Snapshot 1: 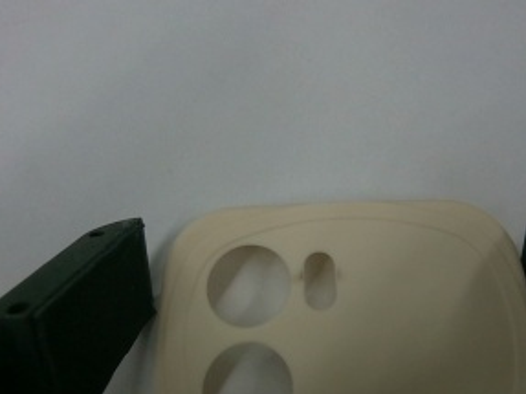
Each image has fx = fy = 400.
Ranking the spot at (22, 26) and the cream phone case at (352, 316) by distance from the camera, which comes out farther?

The spot at (22, 26).

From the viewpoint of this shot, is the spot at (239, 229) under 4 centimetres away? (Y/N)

N.

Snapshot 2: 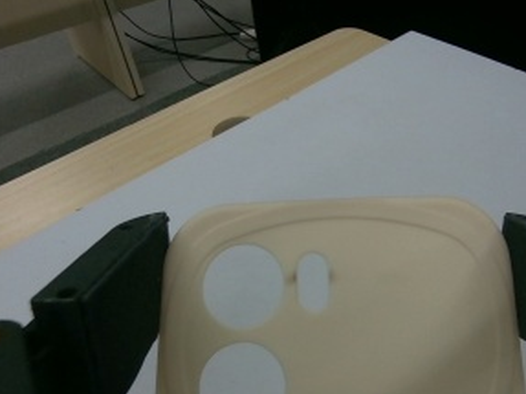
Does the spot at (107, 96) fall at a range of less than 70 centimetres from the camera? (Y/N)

N.

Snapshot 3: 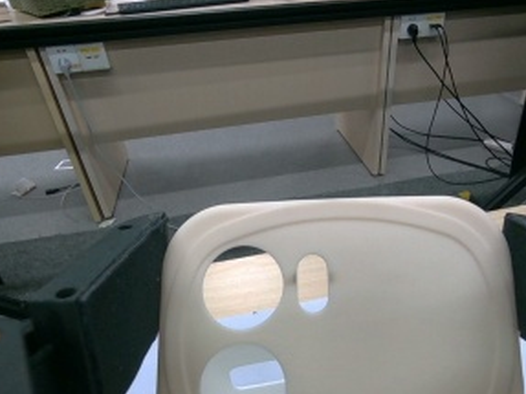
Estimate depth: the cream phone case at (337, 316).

Around 8.6 centimetres.

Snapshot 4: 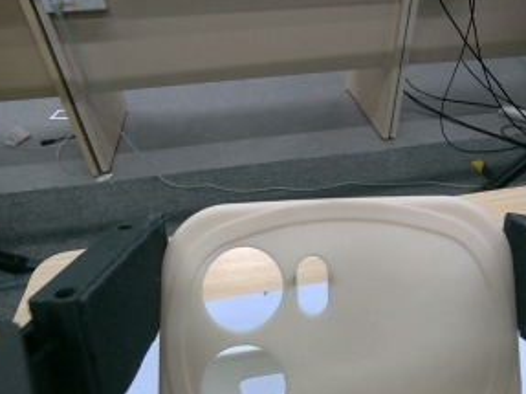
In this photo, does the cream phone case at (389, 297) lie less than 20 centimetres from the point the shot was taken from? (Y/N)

Y.

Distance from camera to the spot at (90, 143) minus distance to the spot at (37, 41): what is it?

Around 24.0 centimetres.

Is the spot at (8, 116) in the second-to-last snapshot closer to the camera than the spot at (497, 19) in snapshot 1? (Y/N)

N.

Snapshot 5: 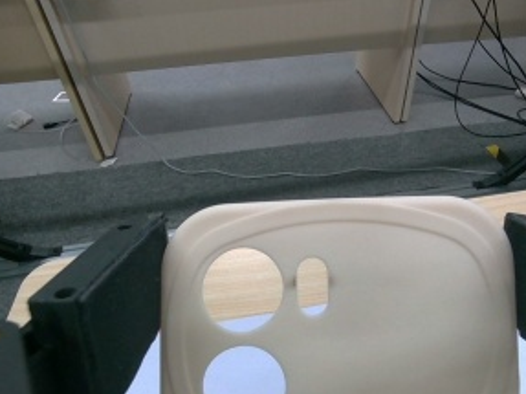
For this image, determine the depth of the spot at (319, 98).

Around 183.0 centimetres.

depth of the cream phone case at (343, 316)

Around 8.8 centimetres.

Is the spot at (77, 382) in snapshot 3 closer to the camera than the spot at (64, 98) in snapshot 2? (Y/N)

Y.

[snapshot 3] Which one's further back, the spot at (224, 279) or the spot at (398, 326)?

The spot at (224, 279).

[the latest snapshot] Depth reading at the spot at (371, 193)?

Around 131.1 centimetres.

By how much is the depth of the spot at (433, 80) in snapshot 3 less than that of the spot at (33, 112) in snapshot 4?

51.7 centimetres.

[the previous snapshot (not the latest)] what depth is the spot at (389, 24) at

Around 139.8 centimetres.

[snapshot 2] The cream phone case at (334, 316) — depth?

Around 8.2 centimetres.

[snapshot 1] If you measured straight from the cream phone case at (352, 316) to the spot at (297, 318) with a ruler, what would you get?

Around 1.1 centimetres.

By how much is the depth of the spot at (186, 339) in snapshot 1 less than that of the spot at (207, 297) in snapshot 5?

20.9 centimetres.

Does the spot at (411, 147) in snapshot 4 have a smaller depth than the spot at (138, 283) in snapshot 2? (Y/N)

N.

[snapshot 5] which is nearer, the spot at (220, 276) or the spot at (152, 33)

The spot at (220, 276).

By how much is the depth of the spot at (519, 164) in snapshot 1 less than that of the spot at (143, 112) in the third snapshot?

141.9 centimetres.

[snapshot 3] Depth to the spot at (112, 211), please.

Around 170.9 centimetres.

